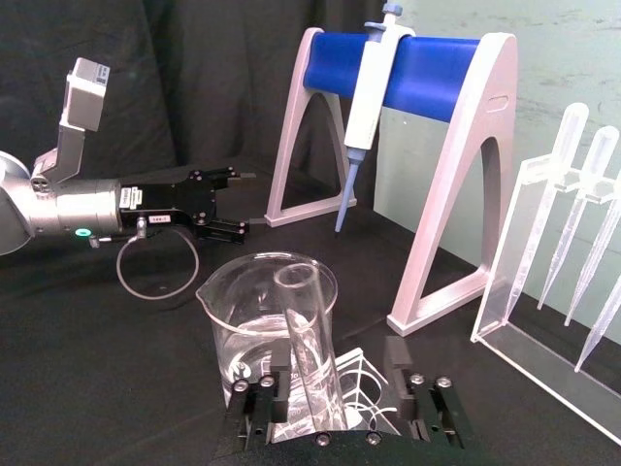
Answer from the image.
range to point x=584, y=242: 0.622m
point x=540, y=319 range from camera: 0.403m
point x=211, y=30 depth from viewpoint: 0.739m
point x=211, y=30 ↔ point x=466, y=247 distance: 0.706m
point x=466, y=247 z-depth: 0.867m
